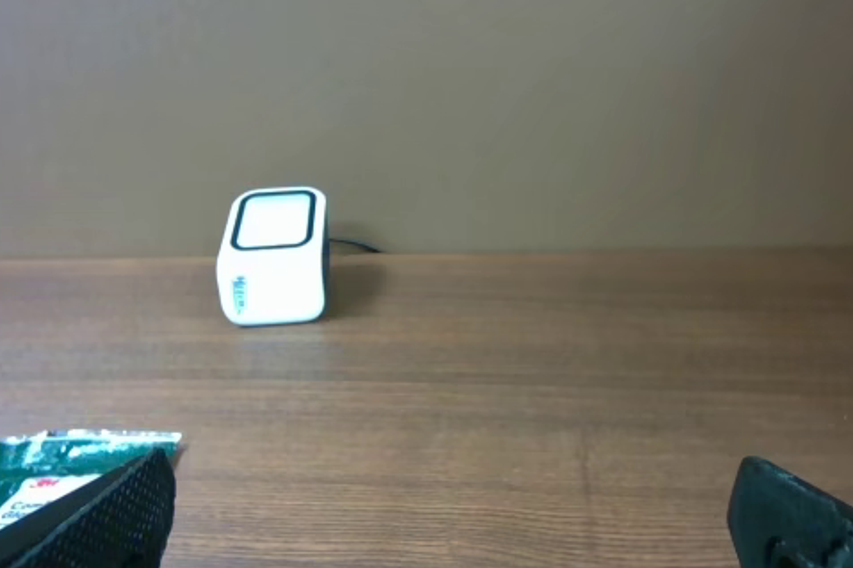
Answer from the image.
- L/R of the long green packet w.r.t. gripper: left
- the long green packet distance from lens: 13.8 inches
